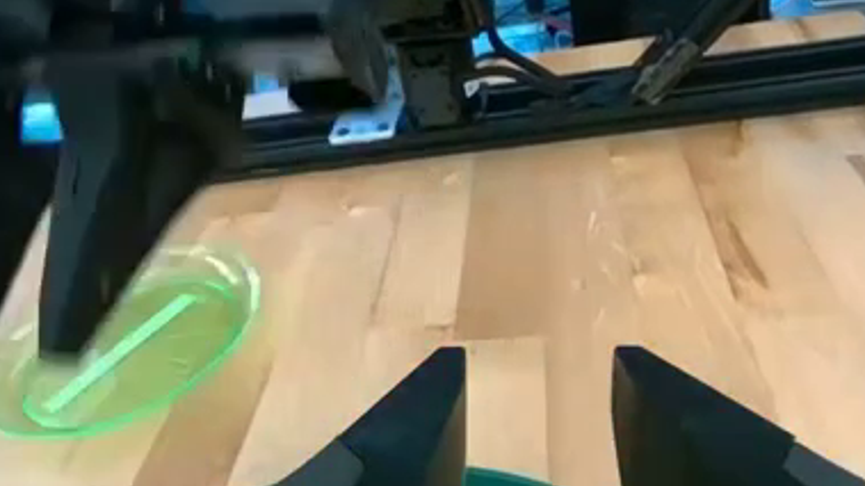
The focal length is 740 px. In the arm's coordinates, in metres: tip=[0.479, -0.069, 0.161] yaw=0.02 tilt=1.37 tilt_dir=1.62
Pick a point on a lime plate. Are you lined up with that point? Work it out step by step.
Lime plate: at (119, 359)
Where the gripper would land if lowered vertically: below the picture
Error right in the picture ≈ -0.234 m
Error up in the picture ≈ 0.235 m
Picture right, in the arm's axes = (cos(yaw), sin(yaw)) = (cos(0.02), sin(0.02)) = (1.000, 0.020)
Picture up, in the arm's axes = (-sin(yaw), cos(yaw)) = (-0.020, 1.000)
Move = error right · picture right + error up · picture up = -0.234 · (1.000, 0.020) + 0.235 · (-0.020, 1.000) = (-0.239, 0.230) m
Target = tip + move = (0.479, -0.069) + (-0.239, 0.230) = (0.240, 0.161) m
Length of the move = √((-0.239)² + 0.230²) = 0.332 m
Lined up (within 0.02 m)? 0.332 ≥ 0.02, so no
